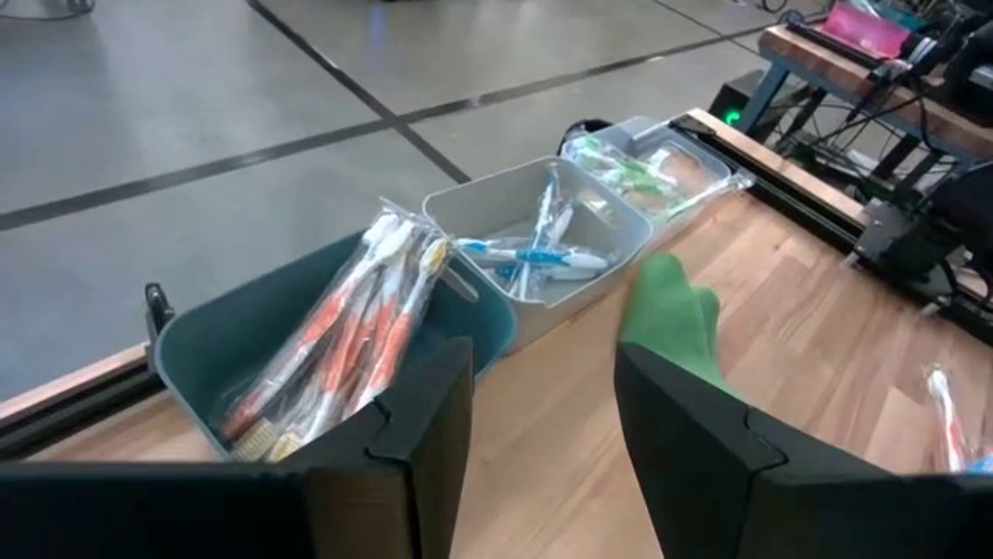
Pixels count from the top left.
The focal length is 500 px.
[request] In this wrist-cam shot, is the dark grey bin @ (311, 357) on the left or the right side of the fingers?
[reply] left
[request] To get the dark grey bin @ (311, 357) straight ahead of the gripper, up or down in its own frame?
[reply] down
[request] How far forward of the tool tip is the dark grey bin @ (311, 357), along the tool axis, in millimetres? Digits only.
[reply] 202
